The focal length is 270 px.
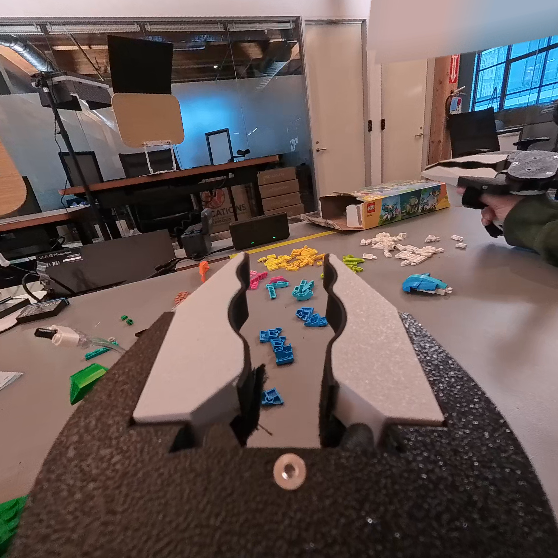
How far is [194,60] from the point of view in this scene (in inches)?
130.35

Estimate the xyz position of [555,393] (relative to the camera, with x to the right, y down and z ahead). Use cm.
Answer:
(18.1, 7.5, 17.1)

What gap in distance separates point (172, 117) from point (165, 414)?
1.81m

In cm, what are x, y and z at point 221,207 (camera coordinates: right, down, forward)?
(-82.8, -103.8, 398.6)

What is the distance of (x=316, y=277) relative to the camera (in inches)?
15.83

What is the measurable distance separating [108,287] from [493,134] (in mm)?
3058

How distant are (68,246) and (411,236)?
9.738 feet

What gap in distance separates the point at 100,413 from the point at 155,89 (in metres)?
1.78

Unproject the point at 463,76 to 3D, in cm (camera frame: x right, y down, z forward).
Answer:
(314.4, -344.7, 457.4)

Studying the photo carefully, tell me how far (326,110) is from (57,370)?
454.7 cm

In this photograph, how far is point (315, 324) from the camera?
0.28 meters

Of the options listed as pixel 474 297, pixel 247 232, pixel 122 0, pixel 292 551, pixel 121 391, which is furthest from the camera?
pixel 122 0

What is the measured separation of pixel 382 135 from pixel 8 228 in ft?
15.40

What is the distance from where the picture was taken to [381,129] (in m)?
4.24

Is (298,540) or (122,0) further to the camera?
(122,0)

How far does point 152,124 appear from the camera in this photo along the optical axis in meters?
1.47

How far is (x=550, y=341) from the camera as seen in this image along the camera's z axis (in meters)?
0.21

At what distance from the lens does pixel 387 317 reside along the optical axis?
0.09 metres

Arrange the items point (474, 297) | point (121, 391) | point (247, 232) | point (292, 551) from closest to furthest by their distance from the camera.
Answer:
point (292, 551)
point (121, 391)
point (474, 297)
point (247, 232)

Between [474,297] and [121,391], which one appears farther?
[474,297]

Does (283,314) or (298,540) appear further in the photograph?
(283,314)

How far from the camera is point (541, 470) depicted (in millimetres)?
134

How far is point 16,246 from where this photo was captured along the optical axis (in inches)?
58.22
